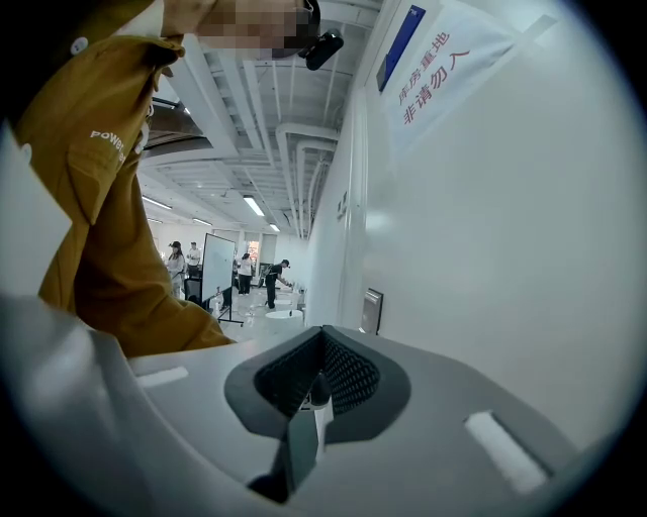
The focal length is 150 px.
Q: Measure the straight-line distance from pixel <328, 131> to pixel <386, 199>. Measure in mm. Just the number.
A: 1187
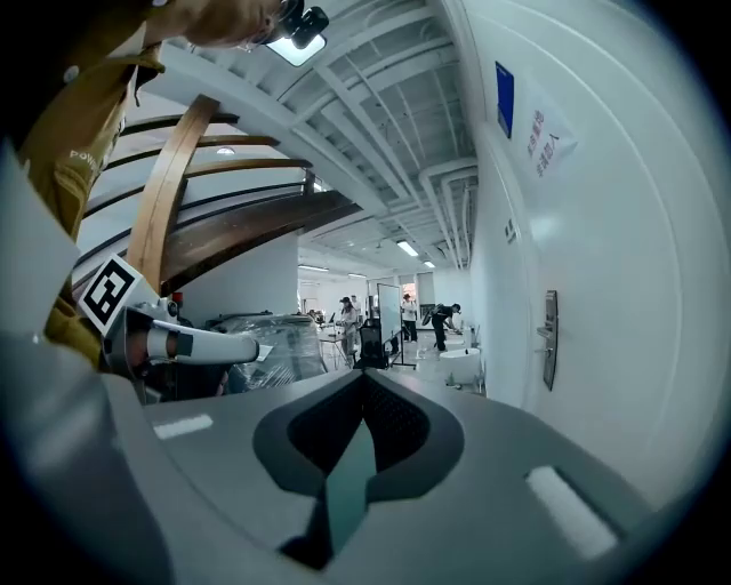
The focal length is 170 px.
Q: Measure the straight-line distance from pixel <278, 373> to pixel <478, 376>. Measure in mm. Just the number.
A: 2740
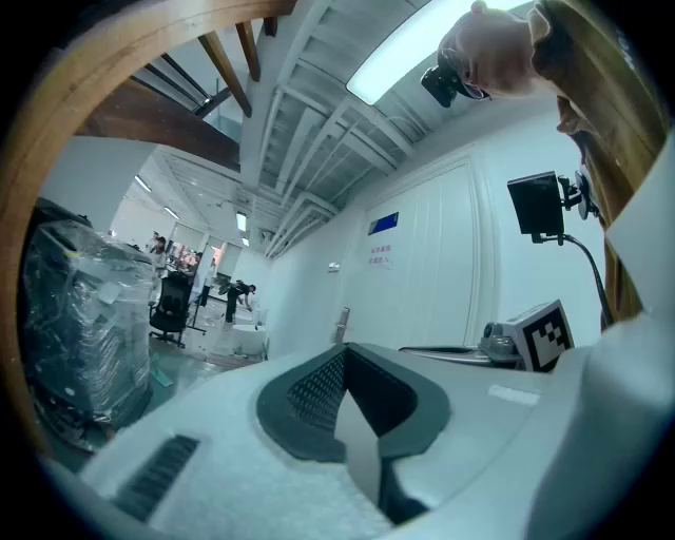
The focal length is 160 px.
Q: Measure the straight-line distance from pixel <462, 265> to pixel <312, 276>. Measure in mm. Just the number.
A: 1611
